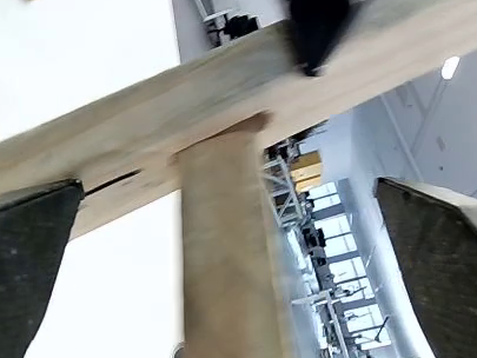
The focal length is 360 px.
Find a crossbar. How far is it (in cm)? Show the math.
Pixel: (225, 257)
Edge pixels: (183, 283), (279, 275)
Size in pixels = √((279 - 183)² + (283 - 275)²) = 96 px
Actual size ≈ 2.6 cm
Depth = focal length · actual size / size in pixels = 360 · 2.6 / 96 = 9.8 cm
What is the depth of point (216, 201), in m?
0.102
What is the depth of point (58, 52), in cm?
30.6
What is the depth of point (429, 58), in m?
0.119
